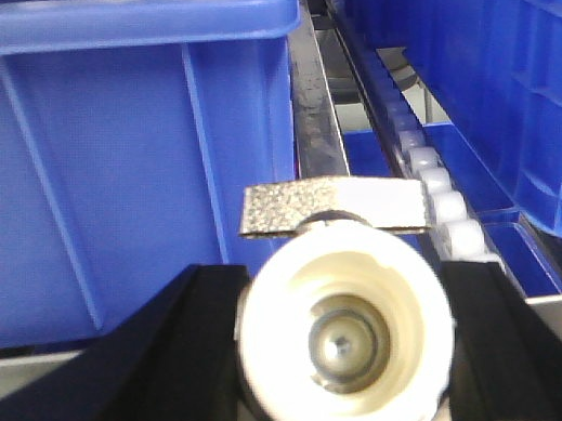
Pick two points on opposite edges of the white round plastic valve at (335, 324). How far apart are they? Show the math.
True span ≈ 3.4 cm
Edges: (239, 324), (453, 324)
Span in the image = 453 - 239 = 214 px
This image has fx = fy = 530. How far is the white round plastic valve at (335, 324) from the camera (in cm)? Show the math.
Depth = focal length × true span / span in the image = 530 × 3.4 / 214 = 8.4 cm
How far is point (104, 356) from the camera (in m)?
0.07
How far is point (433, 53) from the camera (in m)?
0.54
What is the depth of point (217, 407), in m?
0.07
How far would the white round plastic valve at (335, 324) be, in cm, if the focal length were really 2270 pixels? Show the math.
Depth = focal length × true span / span in the image = 2270 × 3.4 / 214 = 36.1 cm
